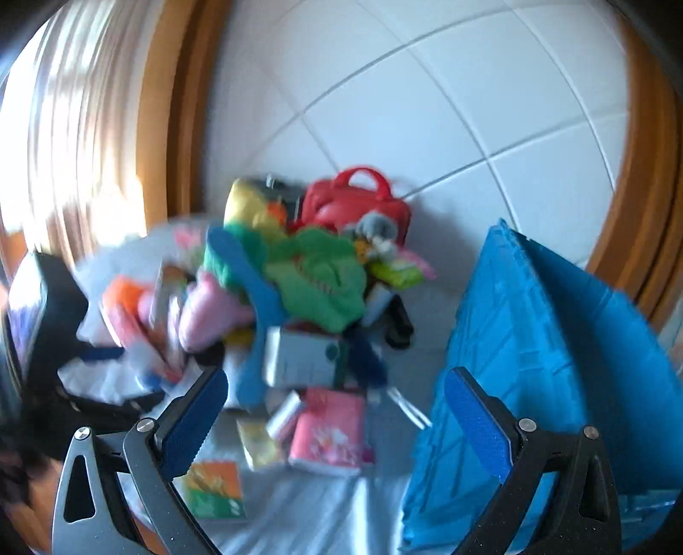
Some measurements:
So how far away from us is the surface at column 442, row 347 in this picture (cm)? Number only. 57.6
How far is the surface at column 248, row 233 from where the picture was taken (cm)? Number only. 38.1
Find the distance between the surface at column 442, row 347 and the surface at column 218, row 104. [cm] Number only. 109.9
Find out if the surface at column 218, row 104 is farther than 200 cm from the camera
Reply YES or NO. NO
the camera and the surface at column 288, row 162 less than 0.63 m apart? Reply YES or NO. NO
